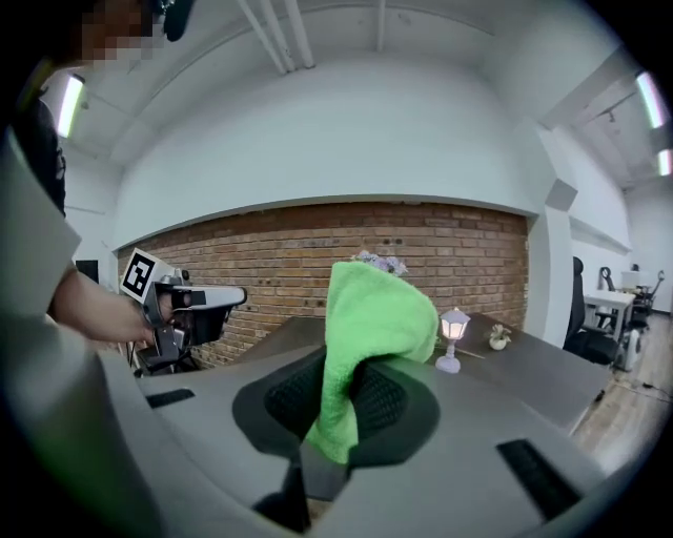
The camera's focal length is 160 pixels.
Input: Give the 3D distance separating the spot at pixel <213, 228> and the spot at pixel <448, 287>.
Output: around 168.4 centimetres
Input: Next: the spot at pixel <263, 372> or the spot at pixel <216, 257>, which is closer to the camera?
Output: the spot at pixel <263, 372>
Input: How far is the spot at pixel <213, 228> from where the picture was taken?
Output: around 102.5 centimetres
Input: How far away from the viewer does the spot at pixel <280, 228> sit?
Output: around 95.2 centimetres
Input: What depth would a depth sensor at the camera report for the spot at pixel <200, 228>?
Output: around 104.6 centimetres
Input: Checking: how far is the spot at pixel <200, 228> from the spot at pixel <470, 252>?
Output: around 198.3 centimetres
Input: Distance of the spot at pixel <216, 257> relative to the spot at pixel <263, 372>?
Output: around 132.2 centimetres
